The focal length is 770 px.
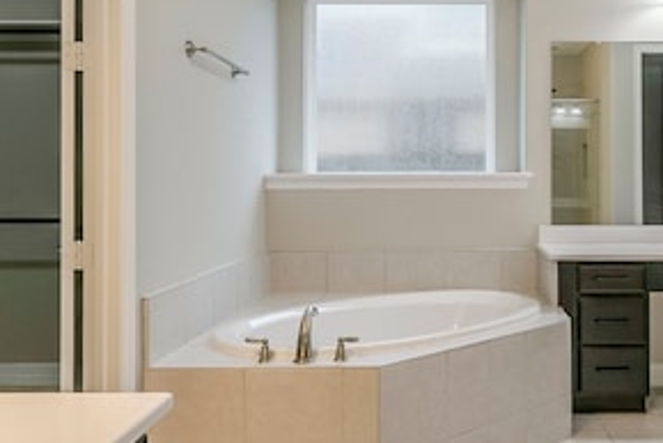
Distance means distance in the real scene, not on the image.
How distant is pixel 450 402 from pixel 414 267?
4.60ft

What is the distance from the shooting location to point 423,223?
414cm

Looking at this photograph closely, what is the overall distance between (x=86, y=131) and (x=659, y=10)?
303 cm

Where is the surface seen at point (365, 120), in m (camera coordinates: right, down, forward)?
(0.21, -0.58, 4.40)

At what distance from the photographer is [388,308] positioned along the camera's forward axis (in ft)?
12.3

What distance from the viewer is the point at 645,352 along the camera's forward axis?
3.45m

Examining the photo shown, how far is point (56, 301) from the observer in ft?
12.8

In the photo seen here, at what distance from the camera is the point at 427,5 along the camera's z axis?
4340mm

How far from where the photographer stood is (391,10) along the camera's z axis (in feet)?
14.4

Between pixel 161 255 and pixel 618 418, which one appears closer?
pixel 161 255

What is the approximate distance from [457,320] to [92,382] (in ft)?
6.21

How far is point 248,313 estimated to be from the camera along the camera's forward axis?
3495 millimetres

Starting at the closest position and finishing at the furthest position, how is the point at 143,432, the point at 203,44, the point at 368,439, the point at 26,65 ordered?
1. the point at 143,432
2. the point at 368,439
3. the point at 203,44
4. the point at 26,65

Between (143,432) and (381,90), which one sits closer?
(143,432)

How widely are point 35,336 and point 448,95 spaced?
245 cm

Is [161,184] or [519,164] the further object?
[519,164]

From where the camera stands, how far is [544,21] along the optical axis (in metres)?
3.95

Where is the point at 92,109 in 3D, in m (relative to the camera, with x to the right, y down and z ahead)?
(-0.67, -0.33, 2.30)

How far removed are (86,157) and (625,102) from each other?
2810 millimetres

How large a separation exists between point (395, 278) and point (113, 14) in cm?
225

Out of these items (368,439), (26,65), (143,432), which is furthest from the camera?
(26,65)

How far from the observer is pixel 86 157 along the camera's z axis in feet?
7.58

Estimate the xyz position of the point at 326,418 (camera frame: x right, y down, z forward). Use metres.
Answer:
(0.00, 0.63, 2.54)
